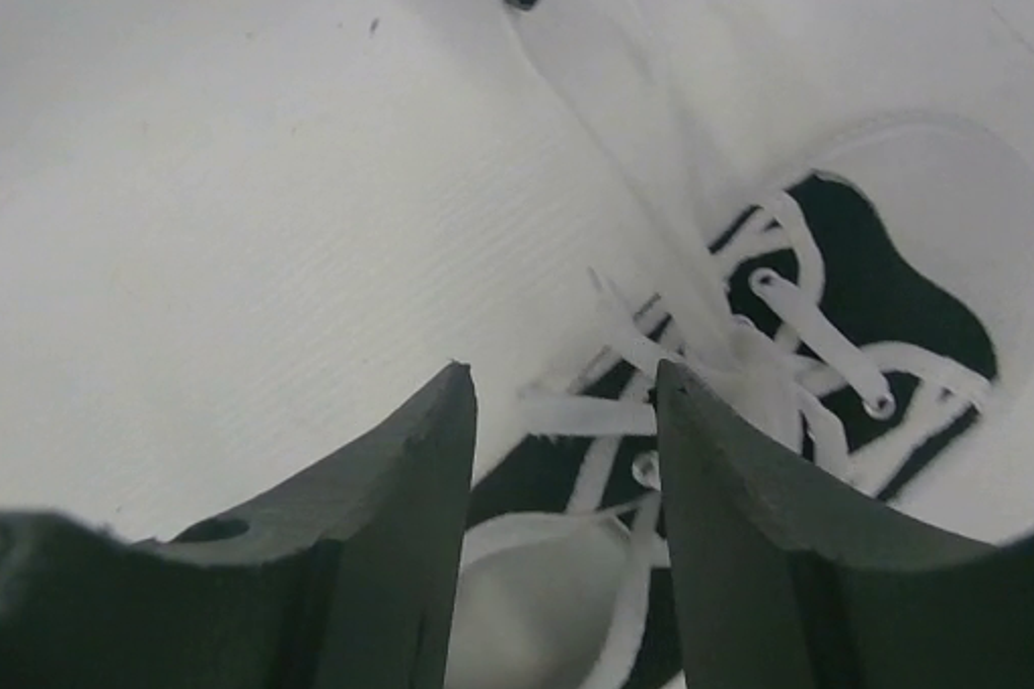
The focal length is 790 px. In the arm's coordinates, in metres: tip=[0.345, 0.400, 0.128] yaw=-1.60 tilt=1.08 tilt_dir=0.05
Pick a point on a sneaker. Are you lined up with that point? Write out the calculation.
Sneaker: pixel (864, 309)
Spot straight below the gripper: (594, 396)
Gap right in the picture ≈ 0.070 m
Gap up in the picture ≈ 0.023 m
Picture right, in the arm's axes = (cos(yaw), sin(yaw)) = (cos(-1.60), sin(-1.60)) = (-0.029, -1.000)
Picture up, in the arm's axes = (-sin(yaw), cos(yaw)) = (1.000, -0.029)
Move = gap right × picture right + gap up × picture up = 0.070 × (-0.029, -1.000) + 0.023 × (1.000, -0.029) = (0.021, -0.071) m
Target = tip + move = (0.345, 0.400) + (0.021, -0.071) = (0.366, 0.329) m
Length of the move = √(0.021² + (-0.071)²) = 0.074 m
Lined up (within 0.02 m)? 0.074 ≥ 0.02, so no
